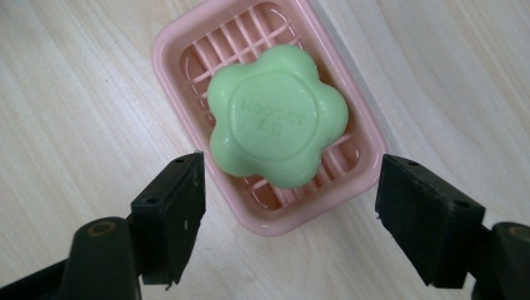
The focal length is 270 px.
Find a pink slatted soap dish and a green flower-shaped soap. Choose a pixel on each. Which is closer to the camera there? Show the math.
Pink slatted soap dish: at (174, 43), depth ≈ 13.9 cm
Green flower-shaped soap: at (279, 116), depth ≈ 11.6 cm
Depths: 11.6 < 13.9
Closer: green flower-shaped soap
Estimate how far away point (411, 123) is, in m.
0.16
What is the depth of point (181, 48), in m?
0.14
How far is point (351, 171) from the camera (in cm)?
14.3
